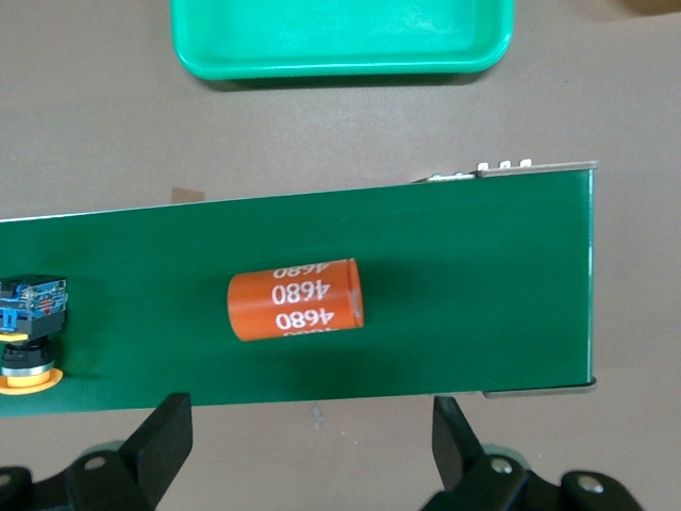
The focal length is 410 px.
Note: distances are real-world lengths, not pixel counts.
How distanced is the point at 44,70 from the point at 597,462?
590mm

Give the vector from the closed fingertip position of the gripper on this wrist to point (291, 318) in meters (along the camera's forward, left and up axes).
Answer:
(0.080, 0.020, 0.023)

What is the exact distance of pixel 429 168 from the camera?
33.8 cm

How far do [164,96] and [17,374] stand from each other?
0.769 feet

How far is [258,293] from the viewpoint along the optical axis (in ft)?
0.810

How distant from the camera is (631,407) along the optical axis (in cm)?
35.8

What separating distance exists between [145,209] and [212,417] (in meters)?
0.209

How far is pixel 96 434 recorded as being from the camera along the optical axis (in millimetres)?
391

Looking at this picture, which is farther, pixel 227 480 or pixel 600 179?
pixel 227 480

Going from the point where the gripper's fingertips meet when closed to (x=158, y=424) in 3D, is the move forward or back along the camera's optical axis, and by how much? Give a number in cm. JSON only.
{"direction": "back", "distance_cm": 3.8}

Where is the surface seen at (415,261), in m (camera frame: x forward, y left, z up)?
(0.280, -0.049, -0.003)

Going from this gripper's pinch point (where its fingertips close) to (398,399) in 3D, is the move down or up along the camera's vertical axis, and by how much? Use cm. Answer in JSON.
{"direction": "down", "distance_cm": 6.9}

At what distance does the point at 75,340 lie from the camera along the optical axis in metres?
0.297

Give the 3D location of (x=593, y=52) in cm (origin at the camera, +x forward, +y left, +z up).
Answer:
(31.8, -19.5, 16.0)

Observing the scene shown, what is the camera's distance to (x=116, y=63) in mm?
339

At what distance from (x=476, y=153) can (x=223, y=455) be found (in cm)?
35.4

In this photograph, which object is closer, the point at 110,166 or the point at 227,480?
the point at 110,166

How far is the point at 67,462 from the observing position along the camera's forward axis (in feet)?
1.302

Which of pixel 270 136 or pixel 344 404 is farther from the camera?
pixel 344 404

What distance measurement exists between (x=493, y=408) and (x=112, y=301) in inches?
12.79

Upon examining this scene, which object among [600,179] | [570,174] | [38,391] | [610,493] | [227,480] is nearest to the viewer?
[610,493]

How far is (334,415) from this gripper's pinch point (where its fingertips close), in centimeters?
22.8

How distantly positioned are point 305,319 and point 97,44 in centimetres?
29.5

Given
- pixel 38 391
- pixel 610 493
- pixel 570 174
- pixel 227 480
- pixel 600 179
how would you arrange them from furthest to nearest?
1. pixel 227 480
2. pixel 600 179
3. pixel 38 391
4. pixel 570 174
5. pixel 610 493

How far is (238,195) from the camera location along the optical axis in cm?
35.0

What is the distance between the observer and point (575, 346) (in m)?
0.286

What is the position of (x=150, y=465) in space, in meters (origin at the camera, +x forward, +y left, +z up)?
(0.118, 0.056, -0.060)
